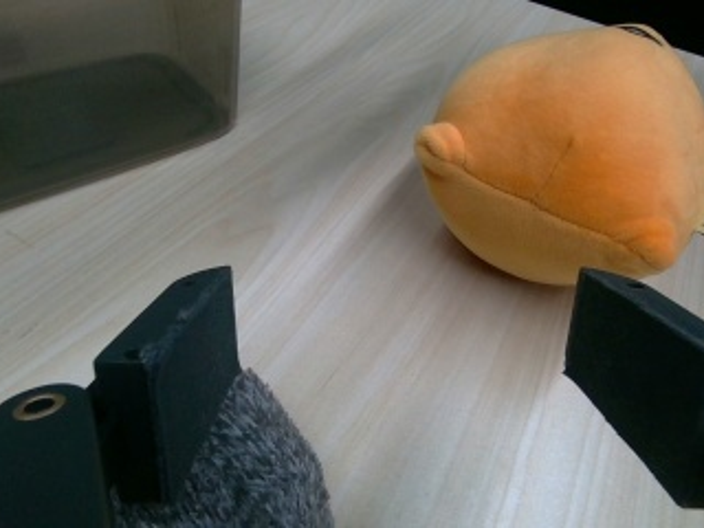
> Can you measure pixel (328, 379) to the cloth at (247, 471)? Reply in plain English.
approx 6 cm
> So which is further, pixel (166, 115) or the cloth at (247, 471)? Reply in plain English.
It's pixel (166, 115).
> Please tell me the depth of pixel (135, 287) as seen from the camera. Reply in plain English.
Somewhere near 22 cm.
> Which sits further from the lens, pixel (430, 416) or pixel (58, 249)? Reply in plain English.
Pixel (58, 249) is further.
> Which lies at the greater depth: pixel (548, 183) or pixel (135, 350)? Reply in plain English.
pixel (548, 183)
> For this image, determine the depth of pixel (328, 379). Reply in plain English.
20 cm or so.
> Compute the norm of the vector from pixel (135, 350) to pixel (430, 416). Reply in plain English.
roughly 15 cm
